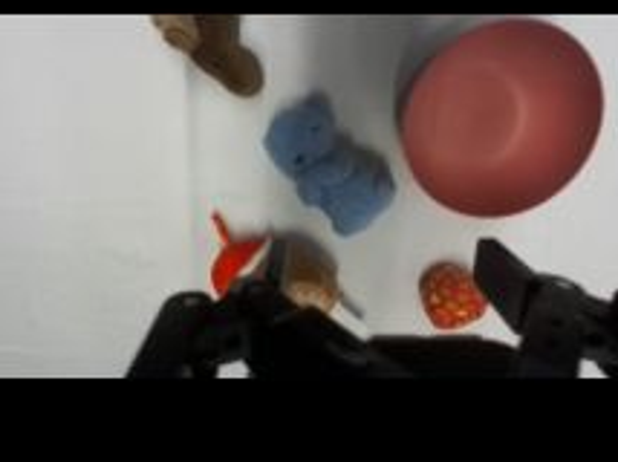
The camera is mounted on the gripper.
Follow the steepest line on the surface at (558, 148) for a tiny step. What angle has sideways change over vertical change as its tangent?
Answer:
26 degrees
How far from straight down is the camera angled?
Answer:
22 degrees
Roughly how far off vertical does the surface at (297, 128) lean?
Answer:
59 degrees
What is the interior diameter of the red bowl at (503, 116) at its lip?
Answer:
6.4 inches
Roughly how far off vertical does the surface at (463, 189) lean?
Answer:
28 degrees
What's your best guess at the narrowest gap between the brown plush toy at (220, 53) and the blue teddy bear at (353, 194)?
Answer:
1.1 inches
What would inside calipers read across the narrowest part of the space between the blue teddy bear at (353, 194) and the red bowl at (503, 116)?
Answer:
0.9 inches
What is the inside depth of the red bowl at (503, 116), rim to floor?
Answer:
2.3 inches
